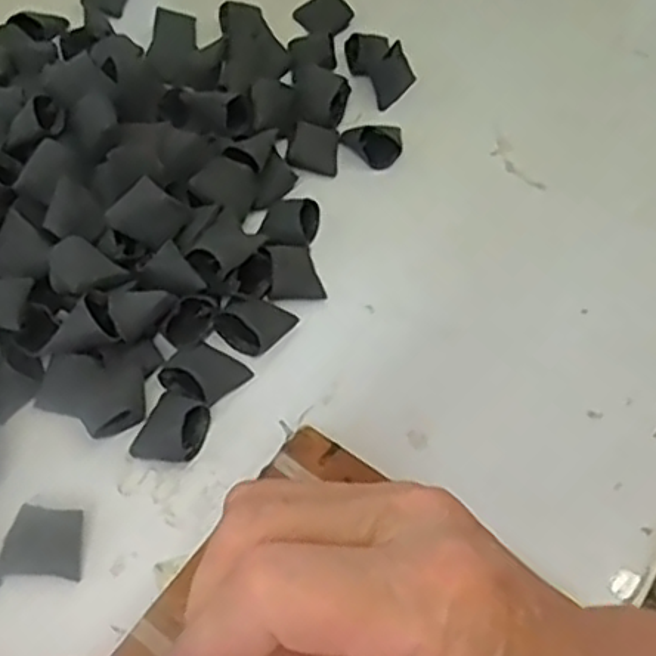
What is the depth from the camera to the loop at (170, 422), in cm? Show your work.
Opposite edges: (183, 393), (143, 460)
Actual size across the line of sight: about 4.3 cm
Size in the image = sqrt((183 - 143)^2 + (460 - 393)^2) = 78 px
Focal length: about 830 px
Depth = focal length * actual size / size in the image = 830 * 4.3 / 78 = 45.8 cm
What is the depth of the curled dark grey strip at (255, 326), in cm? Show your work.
Opposite edges: (274, 304), (230, 347)
Actual size across the line of sight: about 3.6 cm
Size in the image = sqrt((274 - 230)^2 + (347 - 304)^2) = 62 px
Depth = focal length * actual size / size in the image = 830 * 3.6 / 62 = 48.2 cm
